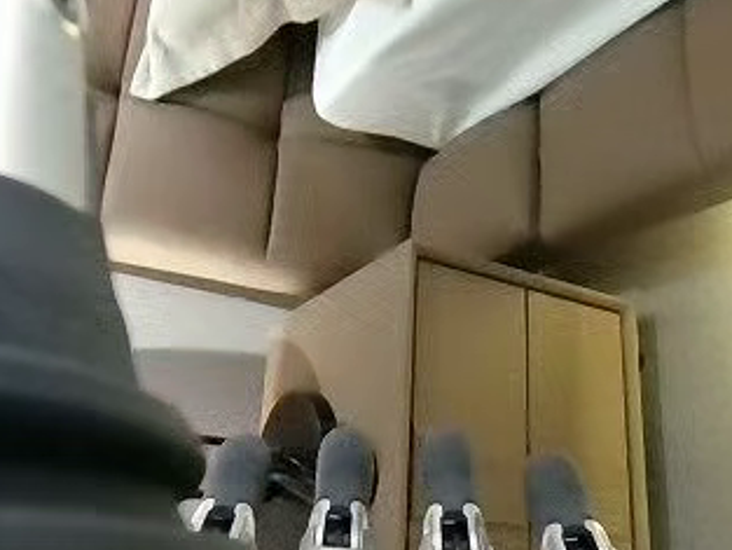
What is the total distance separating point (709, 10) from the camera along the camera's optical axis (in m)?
0.670

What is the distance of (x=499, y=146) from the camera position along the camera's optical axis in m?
0.879

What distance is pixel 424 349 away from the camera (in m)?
0.708

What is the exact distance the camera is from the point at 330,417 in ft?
2.571

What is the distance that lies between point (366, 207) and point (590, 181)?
0.343 metres

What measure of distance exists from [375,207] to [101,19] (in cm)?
43.7

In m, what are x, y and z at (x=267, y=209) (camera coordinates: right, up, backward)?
(-0.136, 0.091, -1.003)

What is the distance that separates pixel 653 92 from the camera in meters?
0.708

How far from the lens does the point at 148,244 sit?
94.9 centimetres

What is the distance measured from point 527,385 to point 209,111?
565mm

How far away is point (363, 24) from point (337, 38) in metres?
0.063

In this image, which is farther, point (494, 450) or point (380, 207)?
point (380, 207)

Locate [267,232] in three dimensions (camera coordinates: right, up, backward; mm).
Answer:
(-135, 58, -995)

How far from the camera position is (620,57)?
2.447ft

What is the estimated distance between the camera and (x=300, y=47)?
3.433ft

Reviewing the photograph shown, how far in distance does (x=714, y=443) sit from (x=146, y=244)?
0.708 meters

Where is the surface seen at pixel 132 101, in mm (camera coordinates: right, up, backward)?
(-306, 225, -964)

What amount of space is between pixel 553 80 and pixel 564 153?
0.088 metres

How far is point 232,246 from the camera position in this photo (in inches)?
38.44
